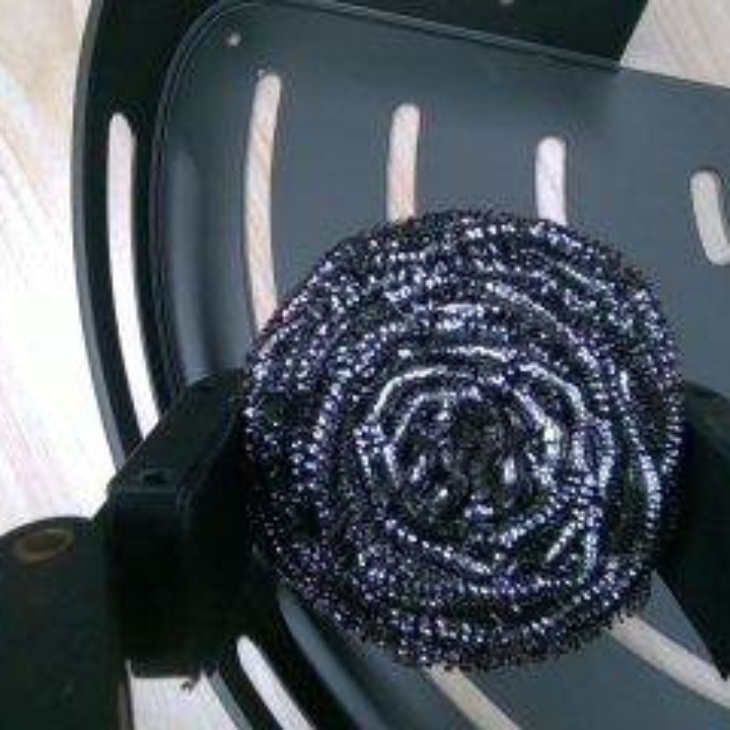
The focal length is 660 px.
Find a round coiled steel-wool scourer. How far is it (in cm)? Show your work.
Pixel: (463, 415)
Endpoints: (463, 214), (463, 667)
Size in pixels = 667 − 214 = 453 px
Real size ≈ 4.9 cm
Depth = focal length × real size ÷ size in pixels = 660 × 4.9 ÷ 453 = 7.1 cm
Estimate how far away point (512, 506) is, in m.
0.067
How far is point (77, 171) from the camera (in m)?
0.148
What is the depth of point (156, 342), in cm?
18.0
